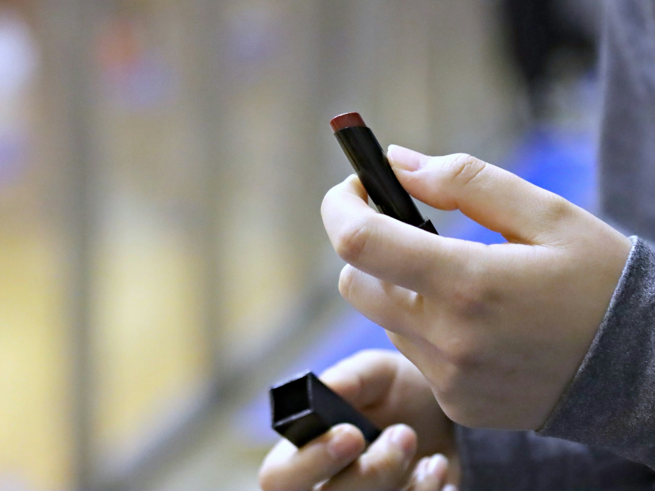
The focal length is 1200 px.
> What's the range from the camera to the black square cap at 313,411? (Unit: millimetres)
The camera is 426 millimetres from the black square cap at 313,411.
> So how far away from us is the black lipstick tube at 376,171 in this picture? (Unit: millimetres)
The black lipstick tube at 376,171 sits about 367 millimetres away.
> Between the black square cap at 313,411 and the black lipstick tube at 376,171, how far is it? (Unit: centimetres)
Somewhere around 10 centimetres.
